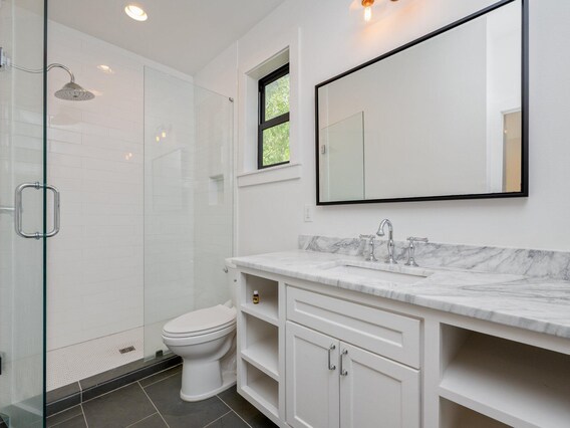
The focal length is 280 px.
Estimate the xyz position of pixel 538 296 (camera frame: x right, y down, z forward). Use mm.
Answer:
(735, 240, 767)

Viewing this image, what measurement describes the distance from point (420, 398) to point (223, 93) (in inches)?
106

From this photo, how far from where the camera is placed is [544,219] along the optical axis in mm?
989

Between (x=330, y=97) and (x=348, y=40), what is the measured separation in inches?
13.1

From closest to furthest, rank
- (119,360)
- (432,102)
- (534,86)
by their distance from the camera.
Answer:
1. (534,86)
2. (432,102)
3. (119,360)

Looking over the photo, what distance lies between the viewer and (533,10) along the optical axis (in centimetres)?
100

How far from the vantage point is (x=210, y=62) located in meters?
2.84

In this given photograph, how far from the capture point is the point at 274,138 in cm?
232

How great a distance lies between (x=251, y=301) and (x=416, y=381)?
97 cm

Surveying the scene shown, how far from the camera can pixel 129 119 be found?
8.82ft

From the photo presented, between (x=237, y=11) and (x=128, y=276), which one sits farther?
(x=128, y=276)

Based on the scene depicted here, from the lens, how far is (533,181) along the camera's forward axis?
3.31 feet

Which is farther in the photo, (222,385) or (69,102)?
(69,102)

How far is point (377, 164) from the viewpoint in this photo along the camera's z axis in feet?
4.90

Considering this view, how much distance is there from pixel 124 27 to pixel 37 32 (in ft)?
4.93

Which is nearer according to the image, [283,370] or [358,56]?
[283,370]

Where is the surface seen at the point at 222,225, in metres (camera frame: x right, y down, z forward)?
(-0.56, 0.10, 2.52)

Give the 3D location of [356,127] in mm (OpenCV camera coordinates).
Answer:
(420, -504, 1587)

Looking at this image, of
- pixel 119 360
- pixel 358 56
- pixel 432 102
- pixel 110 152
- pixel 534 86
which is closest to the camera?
pixel 534 86

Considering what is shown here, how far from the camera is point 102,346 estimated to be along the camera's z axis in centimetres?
231

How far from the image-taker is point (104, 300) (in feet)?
8.29

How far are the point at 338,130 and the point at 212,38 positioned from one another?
5.29 ft

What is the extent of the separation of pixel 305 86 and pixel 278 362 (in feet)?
5.57
